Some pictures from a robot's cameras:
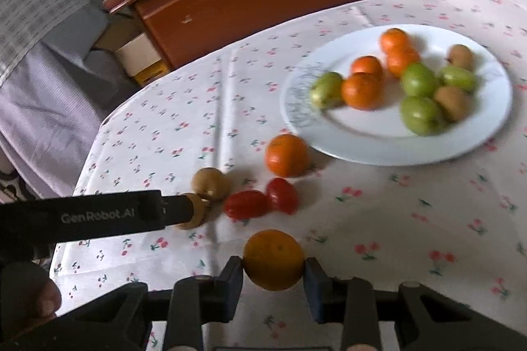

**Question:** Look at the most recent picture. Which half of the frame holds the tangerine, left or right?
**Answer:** Right

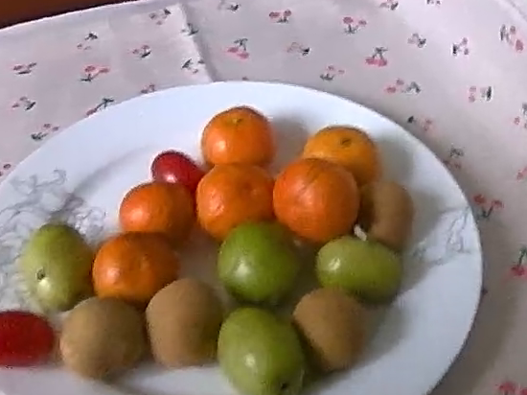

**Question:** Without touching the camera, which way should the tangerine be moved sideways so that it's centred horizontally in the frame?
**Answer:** Right

